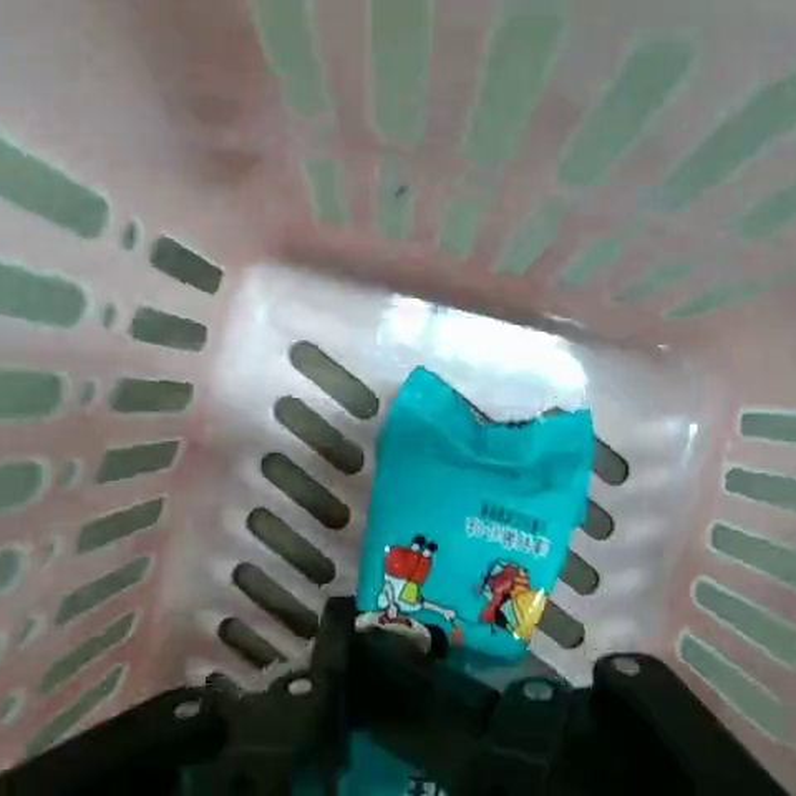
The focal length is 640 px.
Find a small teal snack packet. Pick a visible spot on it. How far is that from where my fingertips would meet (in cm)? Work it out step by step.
Where the fingertips would meet: at (365, 625), depth ≈ 15.6 cm
Small teal snack packet: at (476, 509), depth ≈ 15.0 cm
Ahead = object depth - fingertip depth = 15.0 - 15.6 = -0.6 cm
Right of the fingertips ≈ 2.6 cm
Down from the fingertips ≈ -2.9 cm
Straight-line distance = sqrt(ahead^2 + right^2 + down^2) = sqrt((-0.6)^2 + 2.6^2 + (-2.9)^2) = 3.9 cm
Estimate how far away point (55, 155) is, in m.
0.099
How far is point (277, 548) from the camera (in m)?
0.204
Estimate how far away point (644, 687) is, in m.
0.102
